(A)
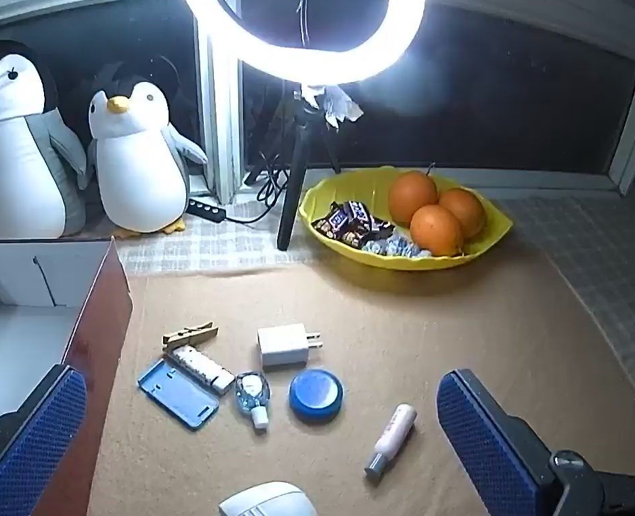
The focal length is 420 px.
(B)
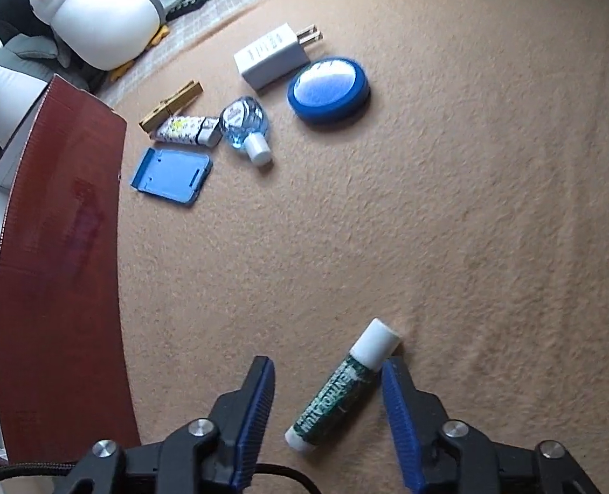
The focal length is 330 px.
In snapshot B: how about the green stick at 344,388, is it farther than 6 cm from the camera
yes

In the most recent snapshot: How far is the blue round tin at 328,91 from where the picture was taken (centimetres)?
18.2 cm

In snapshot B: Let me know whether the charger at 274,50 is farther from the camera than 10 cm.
yes

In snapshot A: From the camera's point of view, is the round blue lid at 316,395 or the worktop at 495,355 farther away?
the worktop

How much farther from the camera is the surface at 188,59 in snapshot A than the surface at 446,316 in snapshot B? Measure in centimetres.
38.5 cm

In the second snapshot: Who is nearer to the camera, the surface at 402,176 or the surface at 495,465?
the surface at 495,465

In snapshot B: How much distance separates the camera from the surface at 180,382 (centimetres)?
18.3 cm

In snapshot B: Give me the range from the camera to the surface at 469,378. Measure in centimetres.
12.4 cm

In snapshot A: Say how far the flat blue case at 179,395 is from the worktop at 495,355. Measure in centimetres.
34.2 cm

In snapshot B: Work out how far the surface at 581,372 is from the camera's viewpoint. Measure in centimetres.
10.1 cm

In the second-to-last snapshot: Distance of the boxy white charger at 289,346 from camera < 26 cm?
no

